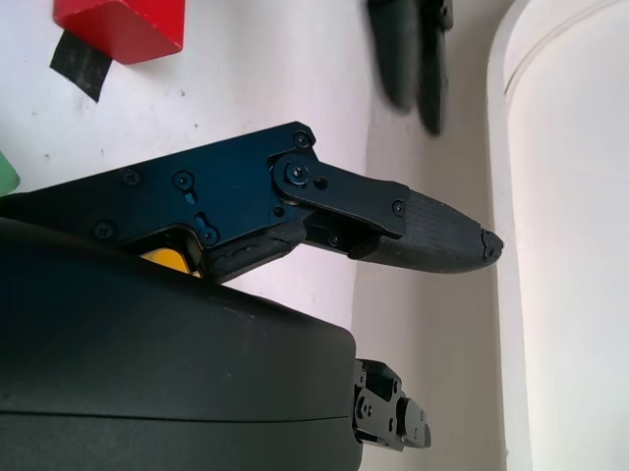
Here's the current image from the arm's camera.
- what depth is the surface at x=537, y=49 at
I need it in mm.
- 1156mm.
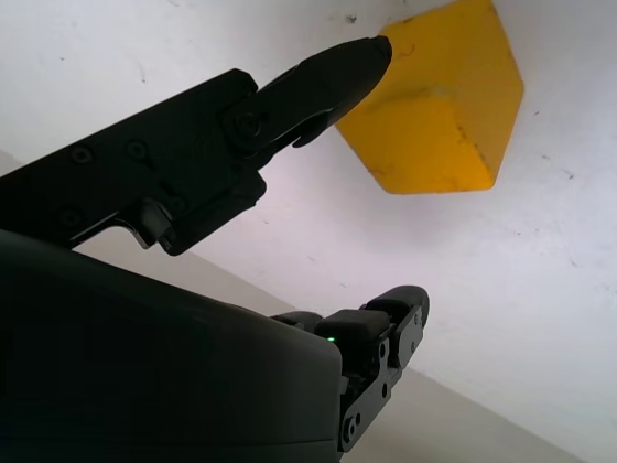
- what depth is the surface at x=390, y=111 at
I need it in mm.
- 142mm.
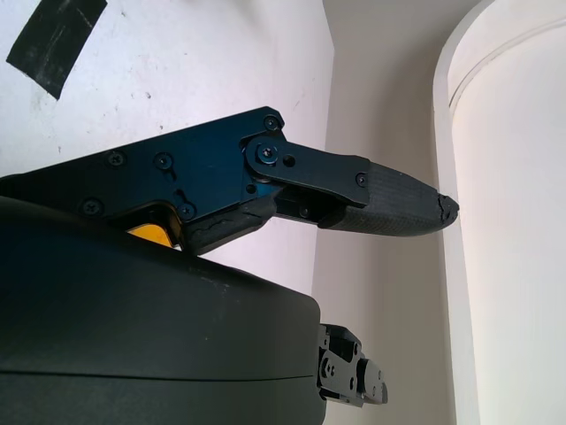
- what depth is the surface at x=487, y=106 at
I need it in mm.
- 1078mm.
